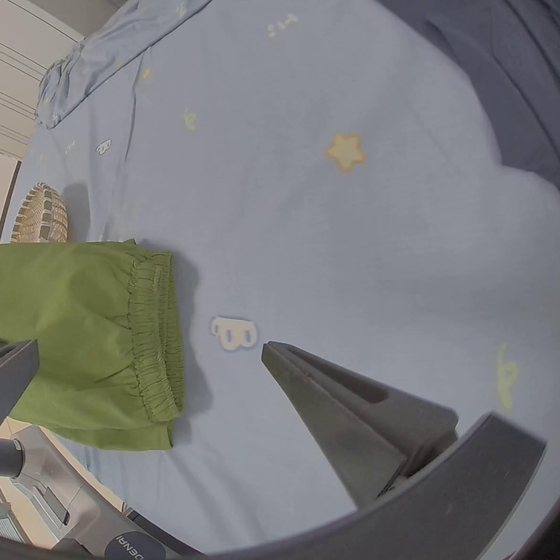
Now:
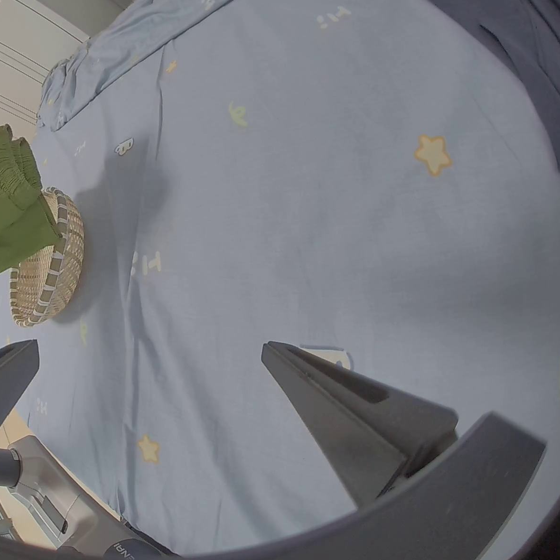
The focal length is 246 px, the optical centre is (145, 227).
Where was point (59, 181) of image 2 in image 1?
[50, 176]
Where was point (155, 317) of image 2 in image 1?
hidden
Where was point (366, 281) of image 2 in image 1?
[272, 263]
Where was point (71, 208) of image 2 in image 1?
[56, 201]
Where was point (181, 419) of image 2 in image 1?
hidden
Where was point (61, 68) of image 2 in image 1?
[57, 68]
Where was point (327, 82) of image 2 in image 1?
[264, 89]
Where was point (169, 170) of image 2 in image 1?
[135, 168]
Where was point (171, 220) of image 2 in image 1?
[132, 212]
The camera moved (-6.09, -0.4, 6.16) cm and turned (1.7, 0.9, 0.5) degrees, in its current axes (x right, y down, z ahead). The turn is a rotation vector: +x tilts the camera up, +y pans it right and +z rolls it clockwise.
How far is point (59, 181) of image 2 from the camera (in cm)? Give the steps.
Same point in image 1: (50, 176)
Lens distortion: small
Corrected for the turn = (50, 176) rotated by (-1.7, -0.9, -0.5) degrees = (46, 184)
Disparity in x = 46 - 59 = -13 px
Pixels from centre = 46 - 145 = -99 px
Depth = (focal length * move right - pixels from centre * move ahead) / disparity = (246 * (-6.09) - (-99) * 6.16) / (-13) = (-1498.14 - (-609.84)) / (-13) = -888.3 / (-13) = 68.3 cm
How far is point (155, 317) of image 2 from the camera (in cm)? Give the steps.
Same point in image 1: hidden, so can't triangulate
Depth ~ 29.6 cm
